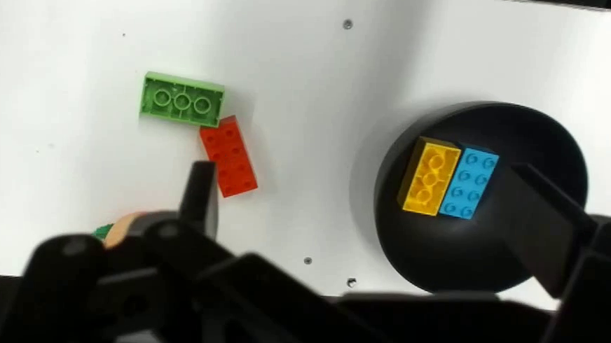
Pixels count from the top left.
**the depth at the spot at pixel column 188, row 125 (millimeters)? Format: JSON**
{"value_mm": 432}

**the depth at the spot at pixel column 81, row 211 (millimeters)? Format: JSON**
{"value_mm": 448}

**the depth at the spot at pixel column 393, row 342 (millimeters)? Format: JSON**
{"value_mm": 77}

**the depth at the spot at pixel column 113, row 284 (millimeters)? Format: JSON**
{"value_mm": 106}

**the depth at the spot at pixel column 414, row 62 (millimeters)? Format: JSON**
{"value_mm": 437}

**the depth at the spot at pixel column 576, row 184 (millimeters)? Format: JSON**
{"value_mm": 432}

